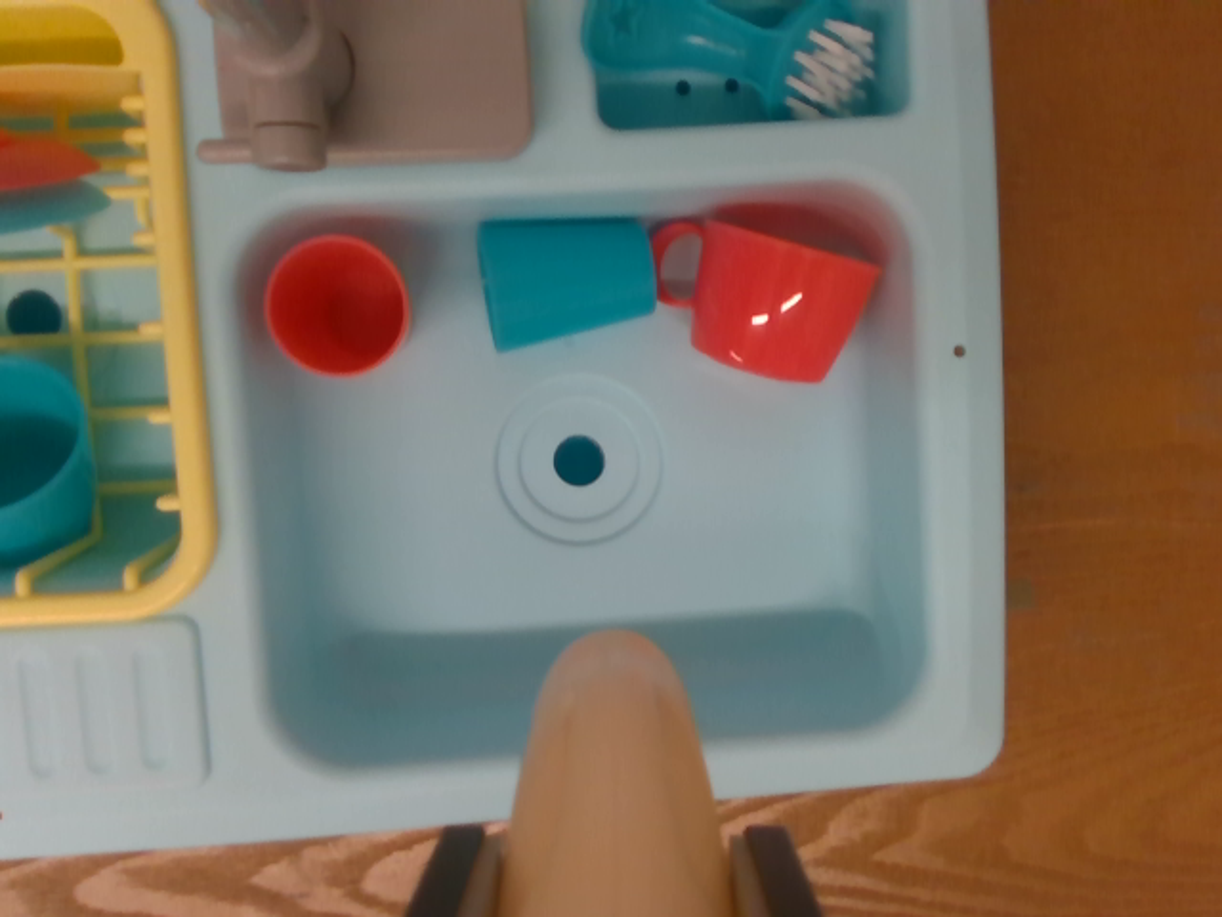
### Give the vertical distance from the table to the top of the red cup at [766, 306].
8.7 centimetres

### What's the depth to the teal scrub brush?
34.9 centimetres

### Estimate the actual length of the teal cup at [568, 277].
5.4 centimetres

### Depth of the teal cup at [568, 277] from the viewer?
36.9 centimetres

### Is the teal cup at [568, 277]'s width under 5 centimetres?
yes

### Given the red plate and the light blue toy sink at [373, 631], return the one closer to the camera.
the red plate

